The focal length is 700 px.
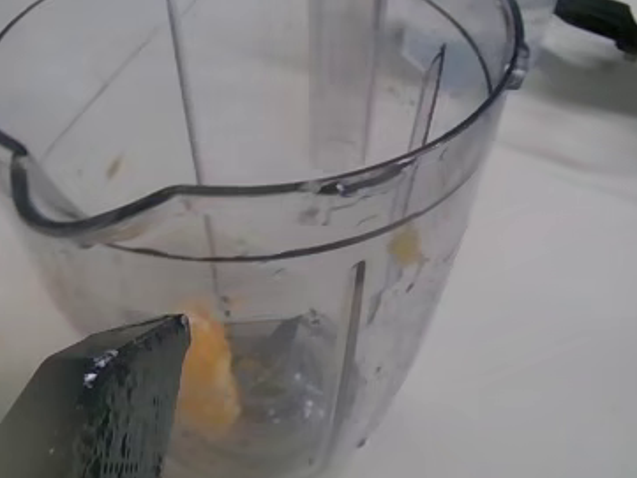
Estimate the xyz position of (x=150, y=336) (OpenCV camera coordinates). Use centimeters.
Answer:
(-2.1, 1.2, 8.6)

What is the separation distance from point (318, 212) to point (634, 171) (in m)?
0.333

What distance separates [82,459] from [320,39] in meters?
0.179

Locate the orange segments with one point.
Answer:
[210, 373]

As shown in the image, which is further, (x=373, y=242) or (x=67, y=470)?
(x=373, y=242)

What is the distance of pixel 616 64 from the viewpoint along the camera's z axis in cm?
46.9

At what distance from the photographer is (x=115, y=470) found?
71 millimetres

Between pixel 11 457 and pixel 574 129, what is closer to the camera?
pixel 11 457

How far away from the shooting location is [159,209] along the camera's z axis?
114 millimetres

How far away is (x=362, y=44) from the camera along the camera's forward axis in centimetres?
21.6

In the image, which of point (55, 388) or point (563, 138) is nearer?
point (55, 388)

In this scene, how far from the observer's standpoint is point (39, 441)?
6.2 cm

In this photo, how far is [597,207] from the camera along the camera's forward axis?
376 mm

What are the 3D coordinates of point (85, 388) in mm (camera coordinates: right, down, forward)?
(-23, 15, 69)

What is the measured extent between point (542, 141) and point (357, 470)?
0.775 feet

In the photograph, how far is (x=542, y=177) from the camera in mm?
389

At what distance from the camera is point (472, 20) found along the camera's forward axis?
171mm
